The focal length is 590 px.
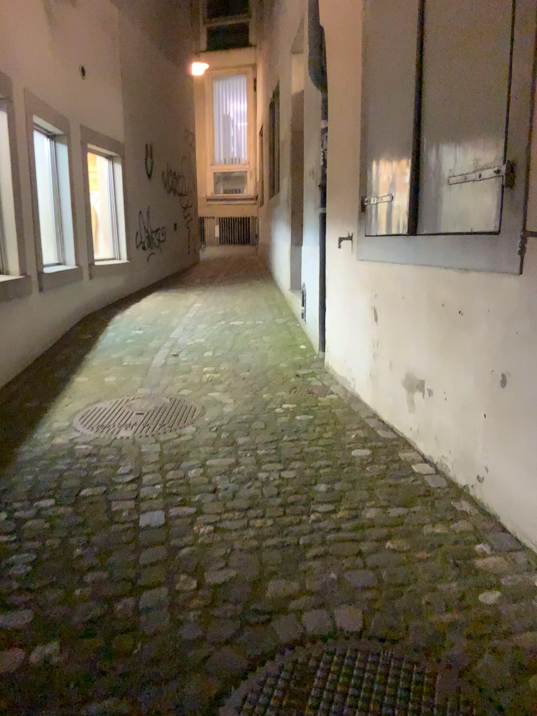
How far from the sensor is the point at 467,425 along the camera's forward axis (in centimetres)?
232

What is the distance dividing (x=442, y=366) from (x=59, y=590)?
1.67 metres

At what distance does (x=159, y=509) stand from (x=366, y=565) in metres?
0.84

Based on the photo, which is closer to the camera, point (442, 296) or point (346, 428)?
point (442, 296)

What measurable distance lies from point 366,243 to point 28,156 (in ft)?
8.23

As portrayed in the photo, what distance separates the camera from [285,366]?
13.6 ft

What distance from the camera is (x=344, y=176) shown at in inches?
141

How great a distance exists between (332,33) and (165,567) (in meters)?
3.25

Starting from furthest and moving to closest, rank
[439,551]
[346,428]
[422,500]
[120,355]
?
[120,355], [346,428], [422,500], [439,551]

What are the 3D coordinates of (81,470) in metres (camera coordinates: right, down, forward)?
(-0.83, 0.53, 2.64)

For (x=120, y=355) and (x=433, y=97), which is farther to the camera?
(x=120, y=355)

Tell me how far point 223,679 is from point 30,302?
3.34 m

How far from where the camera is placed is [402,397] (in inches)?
115

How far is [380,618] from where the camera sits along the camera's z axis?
170 cm

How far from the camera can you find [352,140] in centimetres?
337

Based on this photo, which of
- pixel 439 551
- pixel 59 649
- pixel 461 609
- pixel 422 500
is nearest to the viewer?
pixel 59 649

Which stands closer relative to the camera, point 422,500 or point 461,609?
point 461,609

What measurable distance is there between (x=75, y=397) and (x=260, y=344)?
161 centimetres

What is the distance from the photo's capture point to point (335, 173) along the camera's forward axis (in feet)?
12.4

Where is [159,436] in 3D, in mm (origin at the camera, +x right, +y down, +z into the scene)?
(-545, 436, 2996)

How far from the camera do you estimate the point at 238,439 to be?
2955 millimetres

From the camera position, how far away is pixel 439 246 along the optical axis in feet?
7.99

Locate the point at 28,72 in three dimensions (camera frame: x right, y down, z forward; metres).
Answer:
(-1.87, -2.16, 4.62)
